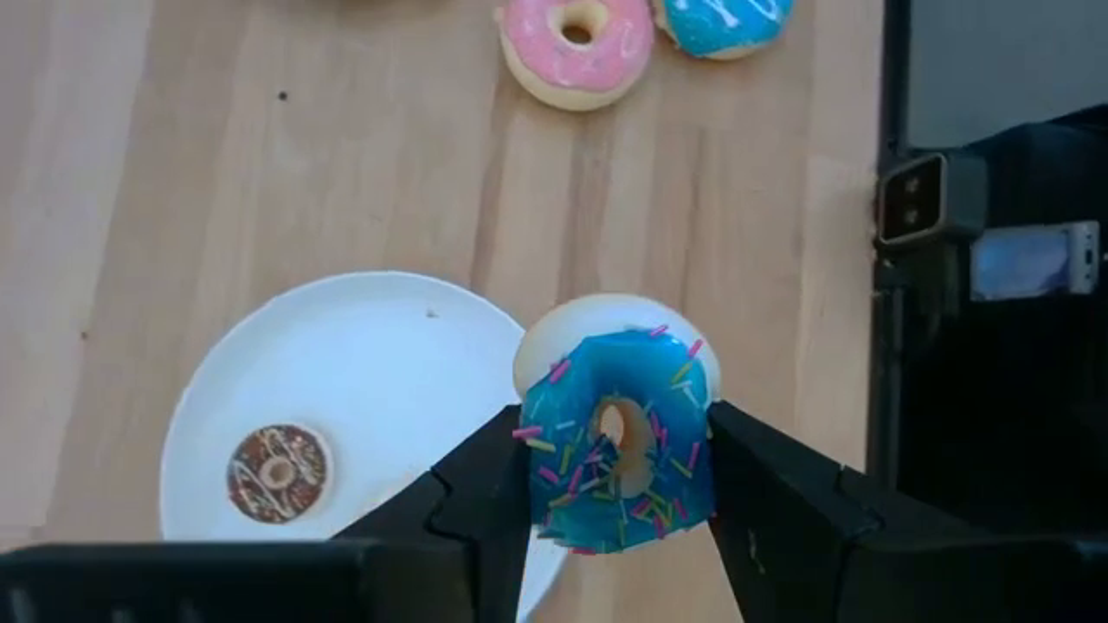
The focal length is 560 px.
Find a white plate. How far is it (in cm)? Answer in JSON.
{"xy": [367, 360], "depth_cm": 28.6}
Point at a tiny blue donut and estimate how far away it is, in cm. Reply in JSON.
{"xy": [721, 28], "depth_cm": 31.8}
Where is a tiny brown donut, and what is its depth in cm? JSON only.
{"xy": [279, 469], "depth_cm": 26.9}
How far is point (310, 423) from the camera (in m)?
0.277
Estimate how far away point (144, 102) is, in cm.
29.8
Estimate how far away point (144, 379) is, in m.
0.282
